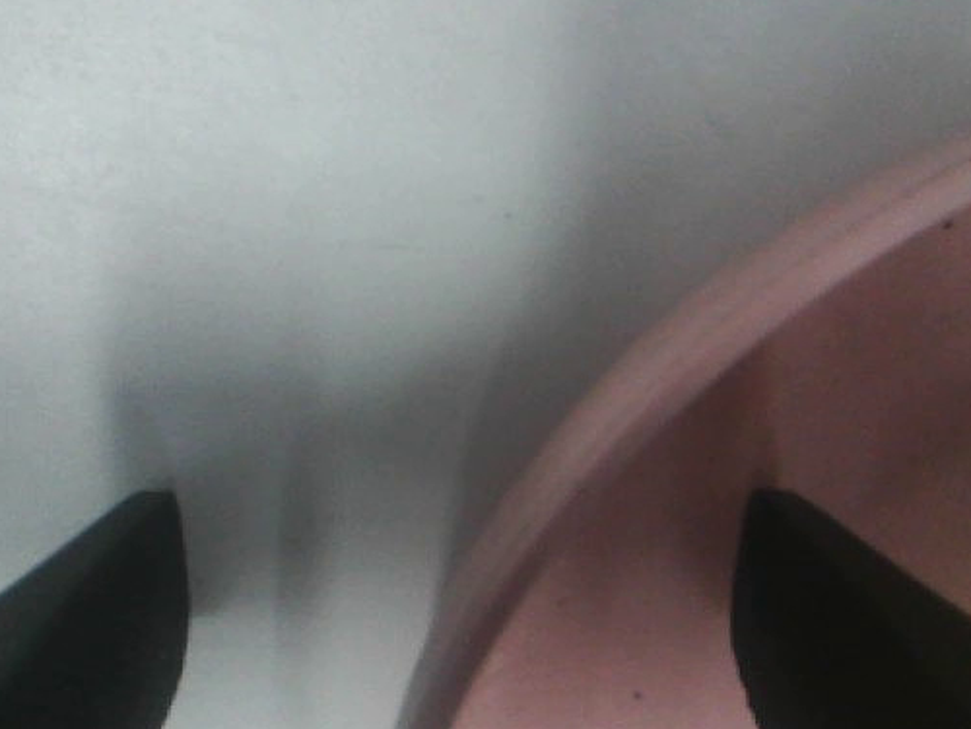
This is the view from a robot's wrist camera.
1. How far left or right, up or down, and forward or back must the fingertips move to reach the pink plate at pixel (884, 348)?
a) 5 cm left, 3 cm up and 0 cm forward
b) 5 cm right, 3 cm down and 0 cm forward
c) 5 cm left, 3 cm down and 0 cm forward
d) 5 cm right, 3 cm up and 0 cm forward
d)
